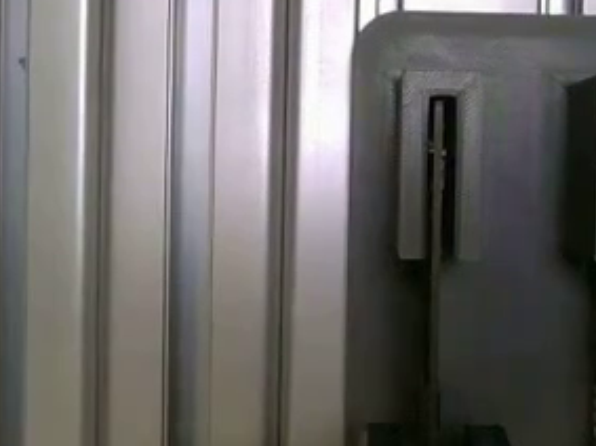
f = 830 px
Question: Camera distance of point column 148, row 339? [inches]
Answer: 7.3 inches

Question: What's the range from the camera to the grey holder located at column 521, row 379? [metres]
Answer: 0.173 metres

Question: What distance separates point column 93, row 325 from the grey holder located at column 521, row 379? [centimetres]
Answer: 9.3 centimetres

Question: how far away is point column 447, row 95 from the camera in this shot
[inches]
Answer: 5.9 inches

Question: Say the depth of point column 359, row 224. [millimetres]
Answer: 177 millimetres

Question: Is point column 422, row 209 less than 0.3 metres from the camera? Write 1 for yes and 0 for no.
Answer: 1

